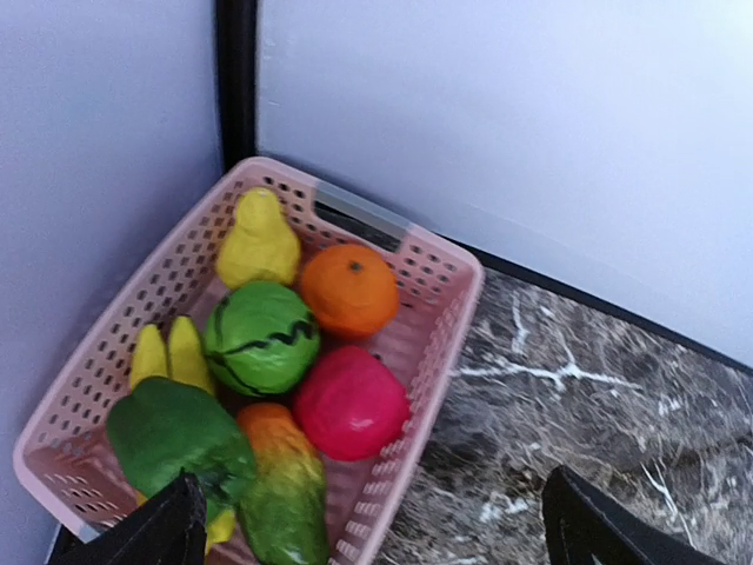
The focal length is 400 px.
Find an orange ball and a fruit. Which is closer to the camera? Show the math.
Orange ball: at (348, 285), depth ≈ 28.5 cm
Fruit: at (351, 409), depth ≈ 23.7 cm
Compare the depths: 23.7 < 28.5
Answer: fruit
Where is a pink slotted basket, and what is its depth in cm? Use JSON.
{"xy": [64, 462], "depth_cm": 20.6}
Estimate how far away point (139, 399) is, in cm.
19.6
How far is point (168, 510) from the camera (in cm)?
7.3
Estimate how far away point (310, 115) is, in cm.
35.8
